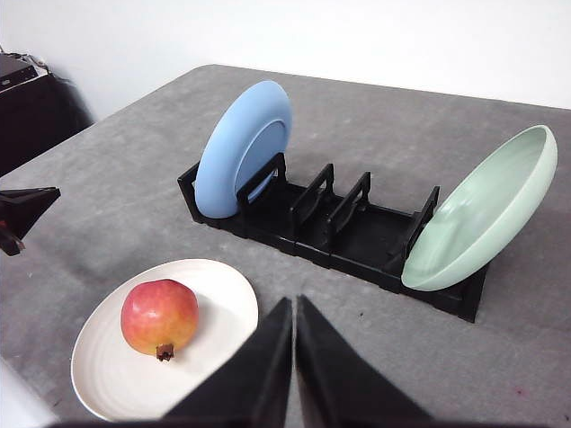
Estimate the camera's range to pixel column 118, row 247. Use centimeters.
59.7 centimeters.

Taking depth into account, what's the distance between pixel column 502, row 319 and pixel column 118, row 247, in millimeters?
502 millimeters.

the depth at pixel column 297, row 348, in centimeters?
10.5 centimeters.

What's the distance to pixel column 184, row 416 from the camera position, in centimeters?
6.7 centimeters.

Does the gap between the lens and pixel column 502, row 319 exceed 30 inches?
No.

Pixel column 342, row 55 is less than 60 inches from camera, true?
Yes.

